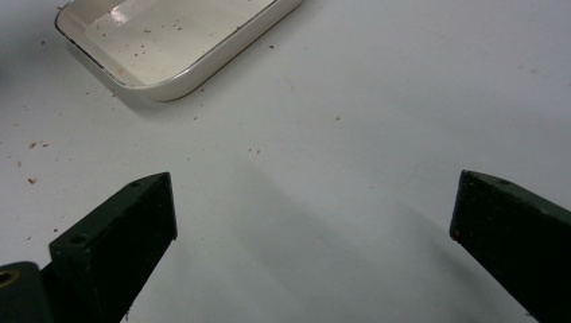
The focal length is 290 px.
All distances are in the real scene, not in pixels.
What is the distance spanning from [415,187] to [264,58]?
115mm

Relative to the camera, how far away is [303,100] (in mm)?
156

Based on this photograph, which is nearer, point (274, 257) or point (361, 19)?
point (274, 257)

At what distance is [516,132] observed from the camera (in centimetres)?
12.6

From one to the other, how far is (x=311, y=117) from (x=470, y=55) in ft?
0.30

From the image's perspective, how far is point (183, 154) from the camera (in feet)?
0.49

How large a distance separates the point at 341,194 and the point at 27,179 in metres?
0.17

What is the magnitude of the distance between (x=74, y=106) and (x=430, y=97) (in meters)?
0.21

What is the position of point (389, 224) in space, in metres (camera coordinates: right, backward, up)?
(0.041, -0.115, -0.025)

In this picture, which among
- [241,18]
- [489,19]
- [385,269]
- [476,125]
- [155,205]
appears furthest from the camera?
[241,18]

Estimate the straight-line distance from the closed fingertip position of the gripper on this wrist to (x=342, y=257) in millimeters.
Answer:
33

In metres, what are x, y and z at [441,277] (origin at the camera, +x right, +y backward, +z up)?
(0.055, -0.103, -0.041)

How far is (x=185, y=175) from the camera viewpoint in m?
0.14

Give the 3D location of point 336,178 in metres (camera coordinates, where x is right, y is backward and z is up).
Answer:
(0.023, -0.130, -0.008)

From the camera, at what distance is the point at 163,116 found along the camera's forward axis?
0.17m

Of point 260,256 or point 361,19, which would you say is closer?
point 260,256

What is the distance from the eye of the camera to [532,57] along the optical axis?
0.478ft

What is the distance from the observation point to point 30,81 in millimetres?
209

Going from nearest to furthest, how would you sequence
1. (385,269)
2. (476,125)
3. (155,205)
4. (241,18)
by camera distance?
(155,205), (385,269), (476,125), (241,18)

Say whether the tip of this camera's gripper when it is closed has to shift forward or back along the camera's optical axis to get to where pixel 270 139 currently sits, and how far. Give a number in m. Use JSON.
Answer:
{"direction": "forward", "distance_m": 0.034}

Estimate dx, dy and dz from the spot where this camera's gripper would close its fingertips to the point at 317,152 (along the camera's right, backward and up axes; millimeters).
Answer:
(6, -26, 11)

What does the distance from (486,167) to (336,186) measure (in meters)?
0.06

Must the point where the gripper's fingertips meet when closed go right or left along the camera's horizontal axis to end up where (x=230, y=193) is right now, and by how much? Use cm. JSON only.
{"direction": "left", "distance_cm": 3.4}

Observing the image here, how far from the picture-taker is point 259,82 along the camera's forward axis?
0.17m

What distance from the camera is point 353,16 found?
0.608 feet

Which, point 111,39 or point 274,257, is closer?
point 274,257

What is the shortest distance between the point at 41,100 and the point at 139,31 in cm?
8.1
